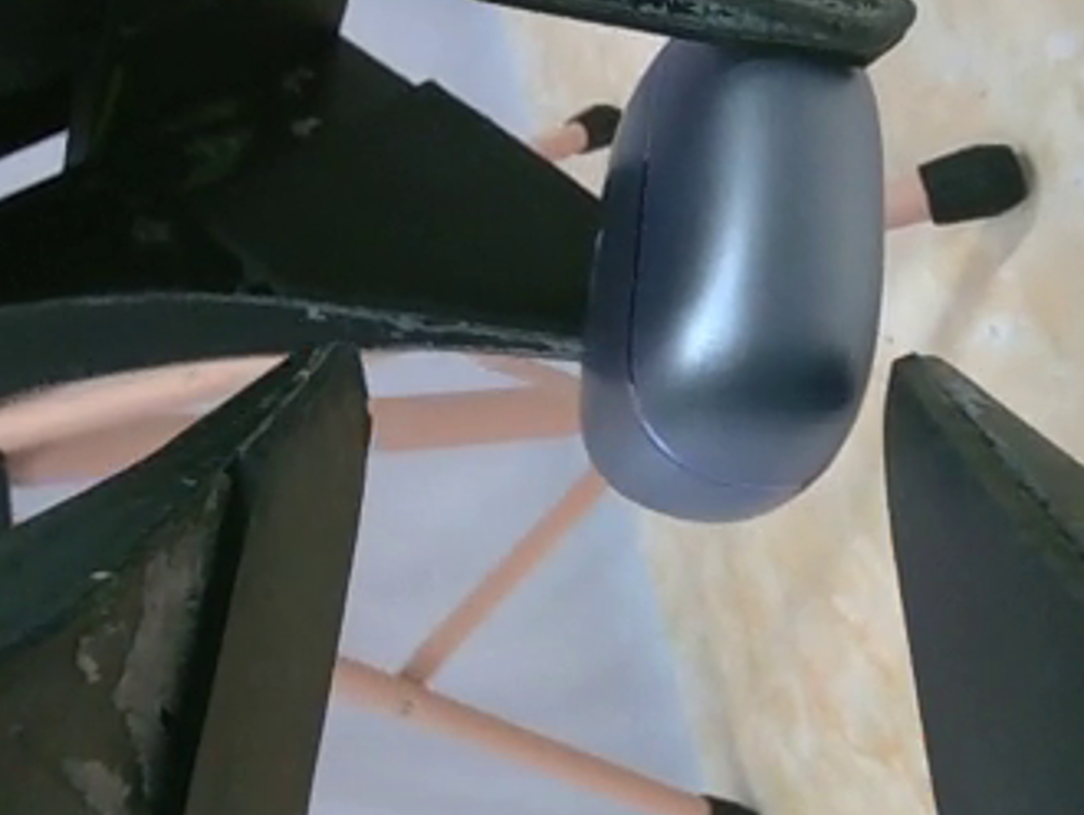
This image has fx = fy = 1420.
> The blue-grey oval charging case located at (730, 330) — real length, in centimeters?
Roughly 5.2 cm.
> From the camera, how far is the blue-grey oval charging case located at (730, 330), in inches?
Around 5.9 in.
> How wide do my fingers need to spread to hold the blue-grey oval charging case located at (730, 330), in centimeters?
About 3.3 cm, judging by the image.
